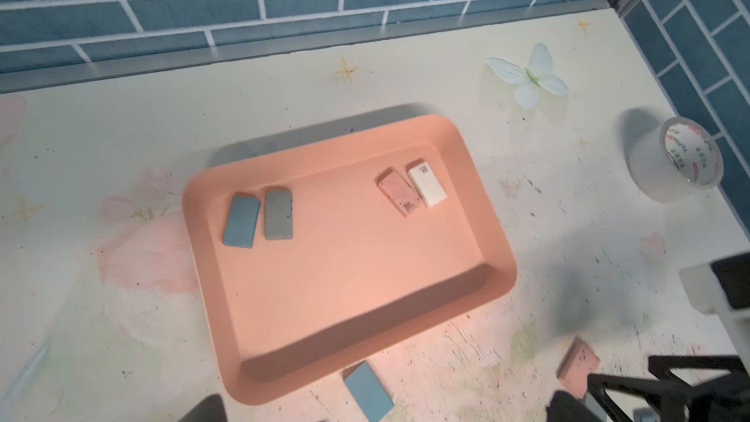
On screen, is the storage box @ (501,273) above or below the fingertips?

The storage box @ (501,273) appears above the fingertips in the photo.

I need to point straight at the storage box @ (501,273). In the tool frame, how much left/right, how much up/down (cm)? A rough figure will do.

The gripper should go 12 centimeters to the right and 11 centimeters down.

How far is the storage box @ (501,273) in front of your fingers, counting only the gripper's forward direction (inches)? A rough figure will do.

8 inches more.

